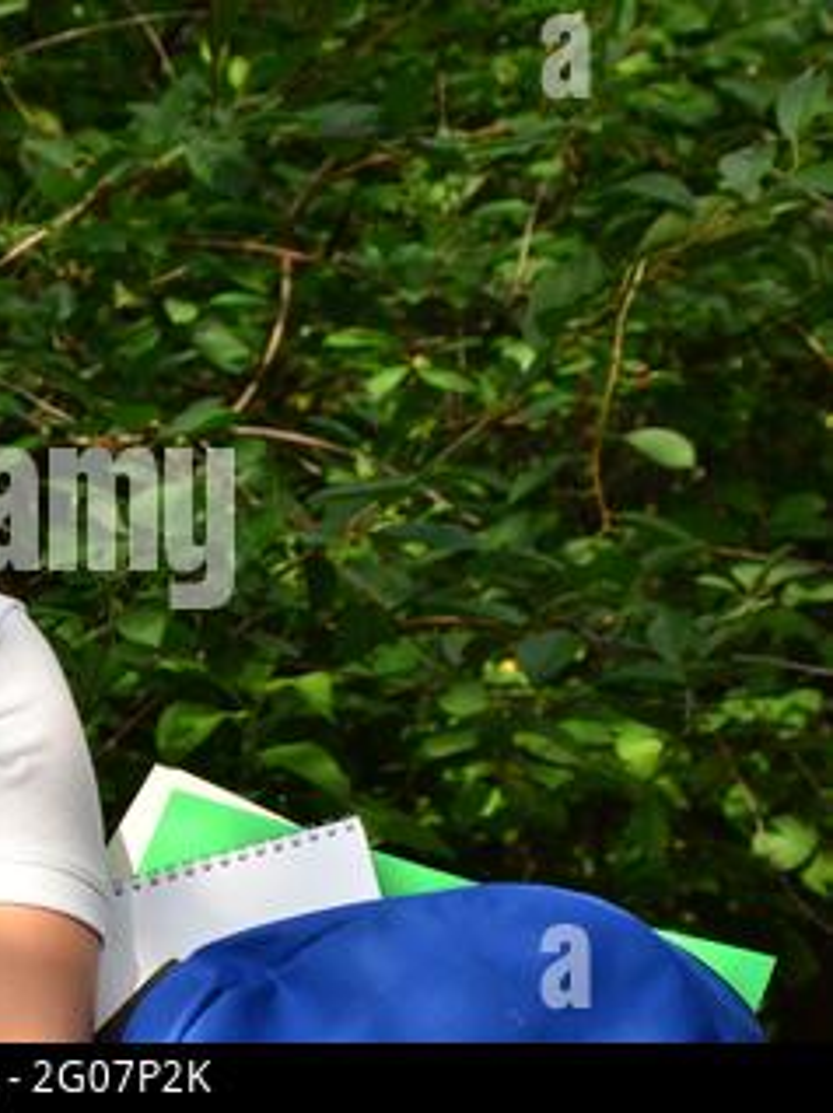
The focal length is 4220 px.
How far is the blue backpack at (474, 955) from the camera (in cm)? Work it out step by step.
Opposite edges: (106, 1031), (762, 1023)
Real span ≈ 24.7 cm
Span in the image = sqrt((762 - 106)^2 + (1031 - 1023)^2) = 656 px
Distance = focal length * real span / span in the image = 4220 * 24.7 / 656 = 158.9 cm
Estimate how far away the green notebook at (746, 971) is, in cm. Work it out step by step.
Opposite edges: (151, 828), (776, 964)
Real span ≈ 28.3 cm
Span in the image = sqrt((776 - 151)^2 + (964 - 828)^2) = 640 px
Distance = focal length * real span / span in the image = 4220 * 28.3 / 640 = 186.6 cm
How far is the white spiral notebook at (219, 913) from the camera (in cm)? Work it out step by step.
Opposite edges: (103, 961), (368, 840)
Real span ≈ 12.2 cm
Span in the image = sqrt((368 - 103)^2 + (961 - 840)^2) = 291 px
Distance = focal length * real span / span in the image = 4220 * 12.2 / 291 = 176.9 cm
